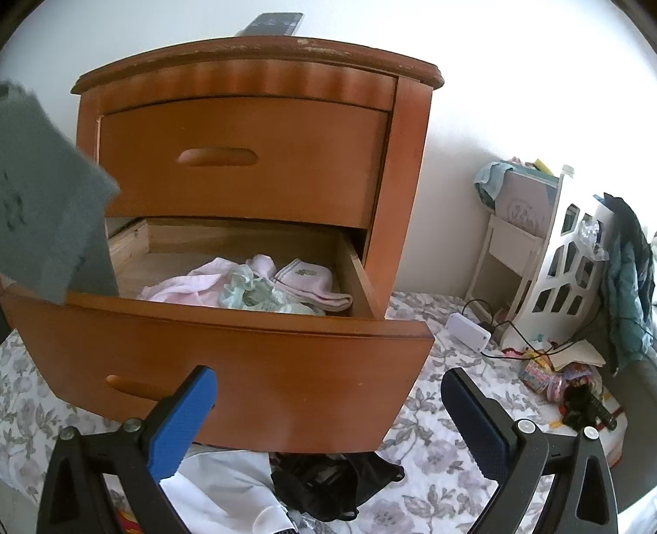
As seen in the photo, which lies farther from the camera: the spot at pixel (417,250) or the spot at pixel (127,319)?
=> the spot at pixel (417,250)
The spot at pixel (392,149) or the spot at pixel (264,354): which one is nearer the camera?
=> the spot at pixel (264,354)
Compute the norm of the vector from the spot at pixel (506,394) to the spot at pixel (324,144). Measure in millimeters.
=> about 570 millimeters
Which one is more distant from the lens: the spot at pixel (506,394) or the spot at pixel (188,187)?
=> the spot at pixel (506,394)
